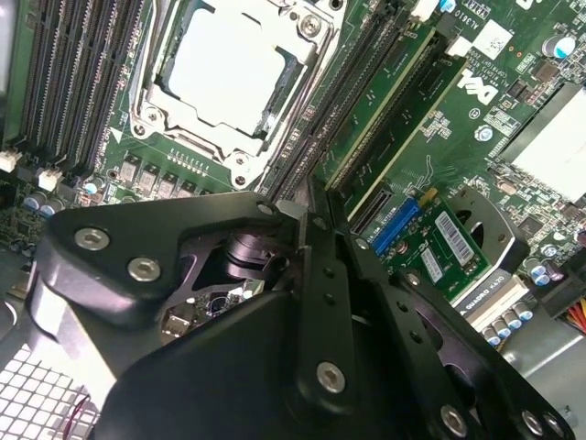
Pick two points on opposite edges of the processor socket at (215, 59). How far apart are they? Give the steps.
True size ~ 6.7 cm
Opposite edges: (163, 33), (301, 104)
Size in the image = sqrt((301 - 163)**2 + (104 - 33)**2) = 155 px
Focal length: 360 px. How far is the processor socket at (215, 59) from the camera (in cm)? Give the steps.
Distance = focal length * true size / size in the image = 360 * 6.7 / 155 = 15.6 cm
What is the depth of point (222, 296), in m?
0.23
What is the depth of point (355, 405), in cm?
6.2
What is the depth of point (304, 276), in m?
0.09
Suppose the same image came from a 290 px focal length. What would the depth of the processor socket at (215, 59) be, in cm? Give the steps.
Distance = focal length * true size / size in the image = 290 * 6.7 / 155 = 12.5 cm
